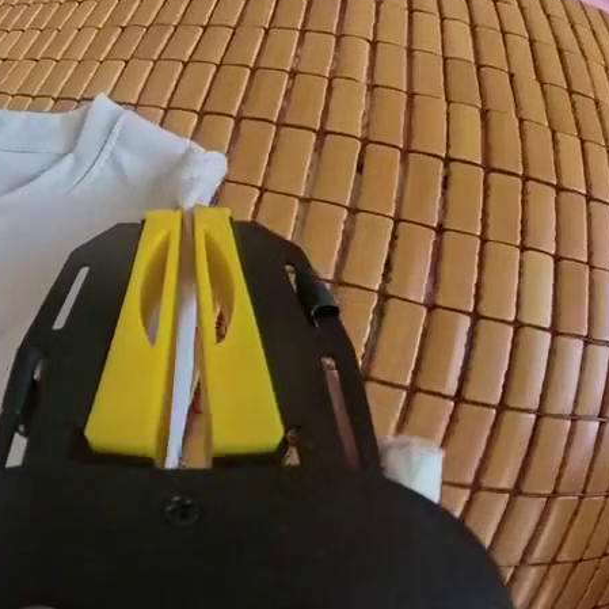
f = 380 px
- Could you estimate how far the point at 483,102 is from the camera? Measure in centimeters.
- 19.9cm.
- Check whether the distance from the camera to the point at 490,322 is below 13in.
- Yes.
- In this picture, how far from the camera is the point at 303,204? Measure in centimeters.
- 18.7cm.
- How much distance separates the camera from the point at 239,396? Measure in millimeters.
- 70mm.
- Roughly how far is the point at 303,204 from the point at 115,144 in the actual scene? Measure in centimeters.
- 10.9cm.
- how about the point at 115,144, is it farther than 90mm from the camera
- Yes.
